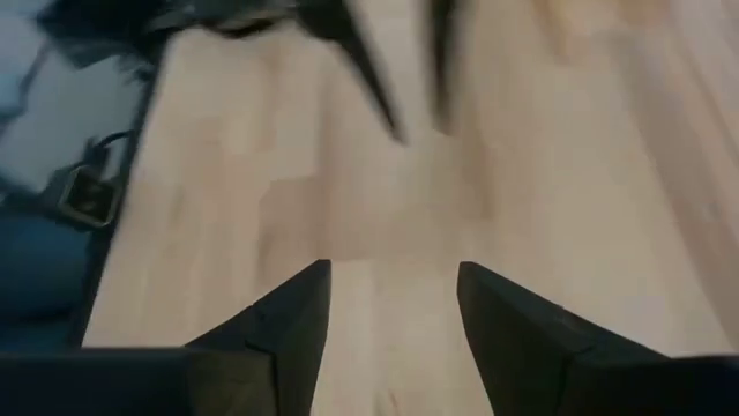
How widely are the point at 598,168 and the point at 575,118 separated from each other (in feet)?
0.146

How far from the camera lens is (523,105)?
296 millimetres

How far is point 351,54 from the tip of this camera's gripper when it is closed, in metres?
0.115

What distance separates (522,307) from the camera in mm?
75

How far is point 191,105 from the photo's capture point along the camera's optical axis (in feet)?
1.277

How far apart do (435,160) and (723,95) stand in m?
0.204

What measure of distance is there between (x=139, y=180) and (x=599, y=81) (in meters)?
0.416

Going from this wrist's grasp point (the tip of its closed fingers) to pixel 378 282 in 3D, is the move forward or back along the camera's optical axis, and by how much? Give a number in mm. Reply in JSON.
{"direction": "forward", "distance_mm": 158}

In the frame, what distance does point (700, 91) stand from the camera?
0.876ft

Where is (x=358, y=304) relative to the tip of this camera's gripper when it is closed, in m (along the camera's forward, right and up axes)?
(0.155, -0.016, -0.048)

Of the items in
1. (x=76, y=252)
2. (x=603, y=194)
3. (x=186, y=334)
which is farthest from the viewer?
(x=76, y=252)

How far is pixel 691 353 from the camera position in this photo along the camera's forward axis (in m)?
0.208

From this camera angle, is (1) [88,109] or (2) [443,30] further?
(1) [88,109]

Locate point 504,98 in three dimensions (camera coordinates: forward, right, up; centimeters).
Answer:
(30.3, 11.2, 9.0)

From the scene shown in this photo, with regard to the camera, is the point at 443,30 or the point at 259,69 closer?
the point at 443,30

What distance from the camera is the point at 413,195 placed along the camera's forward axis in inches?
11.33

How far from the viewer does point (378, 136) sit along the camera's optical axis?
12.50 inches

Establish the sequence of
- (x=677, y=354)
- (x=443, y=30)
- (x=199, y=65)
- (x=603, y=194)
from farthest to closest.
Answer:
(x=199, y=65), (x=603, y=194), (x=677, y=354), (x=443, y=30)

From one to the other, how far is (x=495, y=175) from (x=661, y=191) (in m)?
0.105

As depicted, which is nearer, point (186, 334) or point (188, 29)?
point (186, 334)

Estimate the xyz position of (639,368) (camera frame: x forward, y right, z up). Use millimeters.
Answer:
(45, 33, -19)

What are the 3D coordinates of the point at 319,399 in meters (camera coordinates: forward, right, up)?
(0.245, -0.031, -0.124)

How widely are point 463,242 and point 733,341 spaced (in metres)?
0.155

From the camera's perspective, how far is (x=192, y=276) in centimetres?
30.5

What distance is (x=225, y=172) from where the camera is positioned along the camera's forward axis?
34.2 centimetres

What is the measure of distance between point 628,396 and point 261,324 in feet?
0.183

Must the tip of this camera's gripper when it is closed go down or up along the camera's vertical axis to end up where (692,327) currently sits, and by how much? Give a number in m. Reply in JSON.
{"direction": "down", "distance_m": 0.049}
